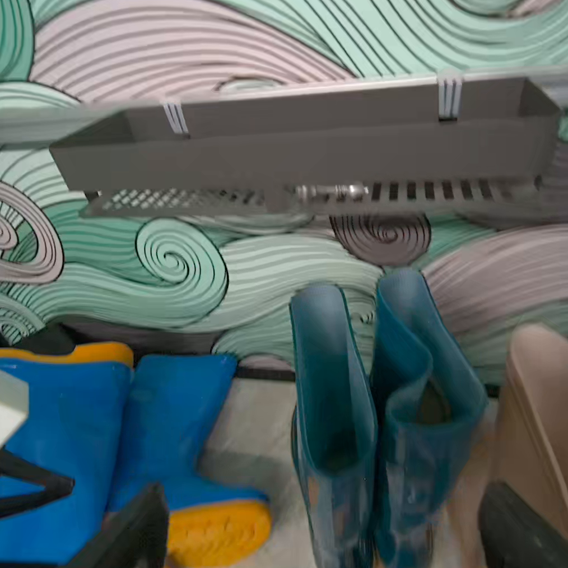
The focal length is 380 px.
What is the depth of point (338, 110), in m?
0.366
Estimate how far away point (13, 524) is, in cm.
39.6
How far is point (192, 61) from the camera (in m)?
0.405
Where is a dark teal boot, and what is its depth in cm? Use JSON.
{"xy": [325, 349], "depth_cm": 27.7}
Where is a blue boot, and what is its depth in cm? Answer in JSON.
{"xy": [220, 517], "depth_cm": 37.9}
